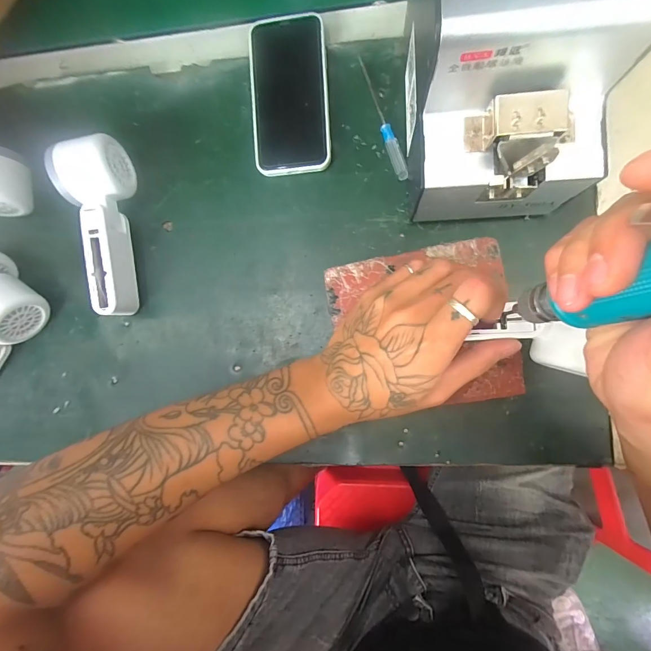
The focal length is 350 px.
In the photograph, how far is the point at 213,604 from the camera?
0.272m

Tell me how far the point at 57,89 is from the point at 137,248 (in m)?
0.194

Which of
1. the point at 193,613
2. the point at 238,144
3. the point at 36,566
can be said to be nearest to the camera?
the point at 36,566

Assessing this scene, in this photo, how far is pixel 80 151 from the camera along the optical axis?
0.317 meters

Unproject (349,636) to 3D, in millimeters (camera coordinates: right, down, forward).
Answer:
(27, 349, 390)

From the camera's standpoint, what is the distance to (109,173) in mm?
326

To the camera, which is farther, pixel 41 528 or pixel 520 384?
pixel 520 384

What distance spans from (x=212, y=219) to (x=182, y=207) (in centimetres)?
3.5

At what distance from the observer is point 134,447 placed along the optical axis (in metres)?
0.218

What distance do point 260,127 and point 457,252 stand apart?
225 millimetres

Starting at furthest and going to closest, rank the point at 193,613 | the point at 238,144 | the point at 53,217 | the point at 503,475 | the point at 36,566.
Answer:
1. the point at 503,475
2. the point at 53,217
3. the point at 238,144
4. the point at 193,613
5. the point at 36,566

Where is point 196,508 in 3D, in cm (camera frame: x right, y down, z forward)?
(-10.7, 15.2, 29.1)

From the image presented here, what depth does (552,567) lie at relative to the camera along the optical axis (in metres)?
0.416

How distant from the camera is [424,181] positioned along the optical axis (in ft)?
0.831

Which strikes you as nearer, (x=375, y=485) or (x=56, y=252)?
(x=56, y=252)

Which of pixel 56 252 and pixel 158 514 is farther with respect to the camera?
pixel 56 252

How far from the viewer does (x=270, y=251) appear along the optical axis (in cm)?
35.4

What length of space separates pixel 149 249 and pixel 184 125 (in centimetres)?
13.3

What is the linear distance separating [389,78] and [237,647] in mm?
516

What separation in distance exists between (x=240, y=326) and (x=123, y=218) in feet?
0.521

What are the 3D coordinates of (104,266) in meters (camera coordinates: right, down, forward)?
(-0.201, -0.054, 0.322)

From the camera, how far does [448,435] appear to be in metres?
0.320

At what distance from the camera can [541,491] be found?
0.450m
